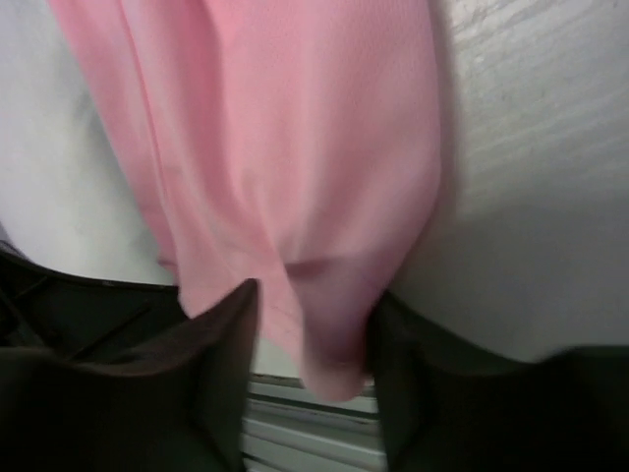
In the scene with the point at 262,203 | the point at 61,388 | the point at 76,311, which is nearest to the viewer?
the point at 61,388

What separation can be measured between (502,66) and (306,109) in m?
0.05

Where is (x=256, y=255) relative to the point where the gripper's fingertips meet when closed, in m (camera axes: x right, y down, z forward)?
(-0.020, -0.010, 0.012)

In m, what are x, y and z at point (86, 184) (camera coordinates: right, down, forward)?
(-0.166, -0.037, 0.283)

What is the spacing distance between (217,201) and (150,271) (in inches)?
5.72

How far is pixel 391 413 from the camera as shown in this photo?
0.313 ft

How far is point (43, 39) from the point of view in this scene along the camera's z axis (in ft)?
0.75

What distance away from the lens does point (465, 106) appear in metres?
0.10

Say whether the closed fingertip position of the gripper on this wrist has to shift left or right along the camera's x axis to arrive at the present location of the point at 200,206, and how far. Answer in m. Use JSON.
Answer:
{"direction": "left", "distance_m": 0.045}

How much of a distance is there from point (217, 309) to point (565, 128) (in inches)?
3.92

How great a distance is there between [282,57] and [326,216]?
0.05 metres

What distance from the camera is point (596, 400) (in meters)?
0.03

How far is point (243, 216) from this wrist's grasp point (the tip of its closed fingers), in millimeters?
37

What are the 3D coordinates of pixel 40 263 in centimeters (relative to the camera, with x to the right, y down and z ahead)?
(-34.7, 3.6, 48.9)

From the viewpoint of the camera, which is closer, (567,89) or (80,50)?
(567,89)

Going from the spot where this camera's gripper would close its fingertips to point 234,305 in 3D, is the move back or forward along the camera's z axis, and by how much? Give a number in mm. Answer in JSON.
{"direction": "back", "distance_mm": 35}

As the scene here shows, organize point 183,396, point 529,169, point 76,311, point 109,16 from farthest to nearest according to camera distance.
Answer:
point 76,311 → point 109,16 → point 529,169 → point 183,396

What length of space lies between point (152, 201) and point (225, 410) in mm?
141

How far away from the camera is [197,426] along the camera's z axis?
0.08m

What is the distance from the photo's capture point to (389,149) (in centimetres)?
11.0

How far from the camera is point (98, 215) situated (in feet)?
0.97

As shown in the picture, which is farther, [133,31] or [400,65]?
[133,31]

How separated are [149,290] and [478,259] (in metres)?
0.17

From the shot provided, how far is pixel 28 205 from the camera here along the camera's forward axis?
0.41m

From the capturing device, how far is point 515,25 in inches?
3.43

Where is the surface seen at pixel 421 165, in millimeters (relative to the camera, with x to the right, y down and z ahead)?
(31, -20, 109)

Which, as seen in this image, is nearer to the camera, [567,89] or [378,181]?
[567,89]
